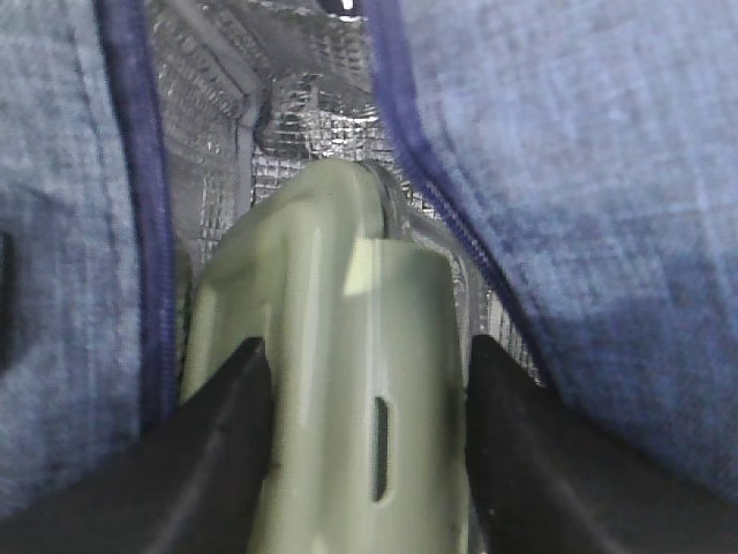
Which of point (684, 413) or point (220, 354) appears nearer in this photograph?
point (684, 413)

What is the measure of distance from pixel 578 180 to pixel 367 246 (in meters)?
0.036

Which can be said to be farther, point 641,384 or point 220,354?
point 220,354

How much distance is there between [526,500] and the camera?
79 mm

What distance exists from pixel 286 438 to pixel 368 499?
1.7 cm

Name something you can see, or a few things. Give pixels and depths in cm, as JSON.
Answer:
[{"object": "lunch box", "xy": [340, 417], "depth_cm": 9.6}]

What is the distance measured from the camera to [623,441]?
86mm

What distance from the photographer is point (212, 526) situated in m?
0.076

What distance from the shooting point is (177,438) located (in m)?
0.080

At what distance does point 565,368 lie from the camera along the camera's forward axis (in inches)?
3.65

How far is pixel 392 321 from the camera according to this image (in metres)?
0.096

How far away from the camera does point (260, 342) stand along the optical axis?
0.111m

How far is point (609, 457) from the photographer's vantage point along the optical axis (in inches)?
2.96

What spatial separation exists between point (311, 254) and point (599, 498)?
2.31 inches

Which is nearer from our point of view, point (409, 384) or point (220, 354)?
point (409, 384)

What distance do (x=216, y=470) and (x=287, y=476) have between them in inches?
0.94

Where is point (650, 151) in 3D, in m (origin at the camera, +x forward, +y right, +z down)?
(0.080, 0.039, -0.015)

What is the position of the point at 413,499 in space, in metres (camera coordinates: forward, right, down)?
(0.095, 0.007, 0.040)
